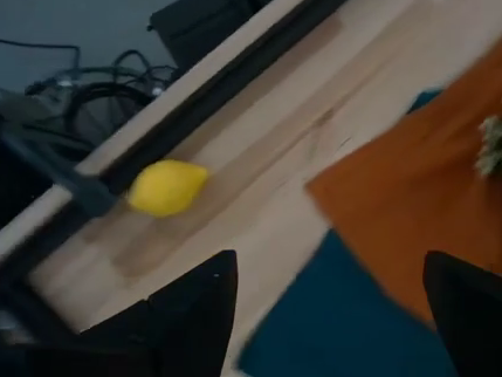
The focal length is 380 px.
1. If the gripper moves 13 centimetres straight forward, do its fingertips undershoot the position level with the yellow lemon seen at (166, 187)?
Yes.
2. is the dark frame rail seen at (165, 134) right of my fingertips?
No.
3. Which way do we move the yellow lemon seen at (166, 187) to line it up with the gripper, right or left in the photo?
right
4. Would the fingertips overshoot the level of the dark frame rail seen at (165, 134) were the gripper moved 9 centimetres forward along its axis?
No.
